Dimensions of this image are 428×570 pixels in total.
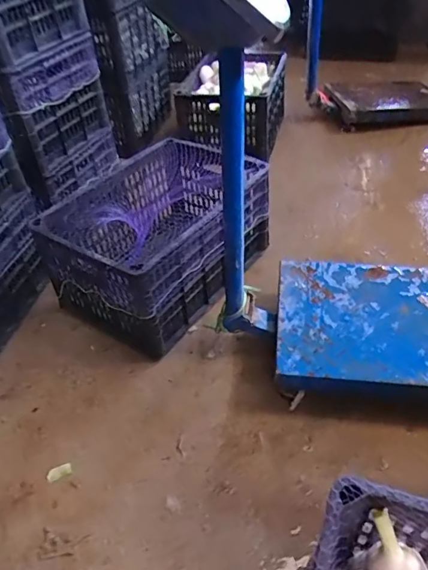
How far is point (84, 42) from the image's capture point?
1.020m

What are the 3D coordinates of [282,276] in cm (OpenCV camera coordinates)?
(14.3, -1.7, 95.5)

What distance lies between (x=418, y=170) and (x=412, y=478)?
1166 mm

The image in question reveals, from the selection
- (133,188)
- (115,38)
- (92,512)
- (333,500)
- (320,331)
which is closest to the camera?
(333,500)

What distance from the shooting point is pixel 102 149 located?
1234 millimetres

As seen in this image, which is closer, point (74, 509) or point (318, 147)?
point (74, 509)

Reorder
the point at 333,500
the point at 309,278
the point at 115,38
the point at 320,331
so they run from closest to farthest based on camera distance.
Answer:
the point at 333,500 → the point at 320,331 → the point at 309,278 → the point at 115,38

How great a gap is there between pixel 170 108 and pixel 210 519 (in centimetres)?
167.6

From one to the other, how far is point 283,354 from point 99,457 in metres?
0.362

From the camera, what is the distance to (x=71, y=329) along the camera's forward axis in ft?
3.320

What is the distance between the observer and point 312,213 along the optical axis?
1283 mm

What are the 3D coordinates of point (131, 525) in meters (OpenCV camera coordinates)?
(-0.124, 0.363, 0.686)

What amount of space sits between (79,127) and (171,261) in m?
0.526

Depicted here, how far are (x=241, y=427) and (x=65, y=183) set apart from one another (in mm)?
739

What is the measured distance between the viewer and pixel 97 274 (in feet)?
2.770

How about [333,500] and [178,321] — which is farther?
[178,321]

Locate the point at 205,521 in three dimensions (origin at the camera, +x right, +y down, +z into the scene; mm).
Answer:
(-12, 354, 682)

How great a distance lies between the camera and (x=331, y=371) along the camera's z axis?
77.2 cm

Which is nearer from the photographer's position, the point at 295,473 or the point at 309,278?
the point at 295,473

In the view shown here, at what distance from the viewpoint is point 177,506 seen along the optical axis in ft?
2.306

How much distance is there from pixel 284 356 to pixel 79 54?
81.9cm

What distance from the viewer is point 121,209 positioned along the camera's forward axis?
1.037m

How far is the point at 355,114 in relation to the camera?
169.6cm
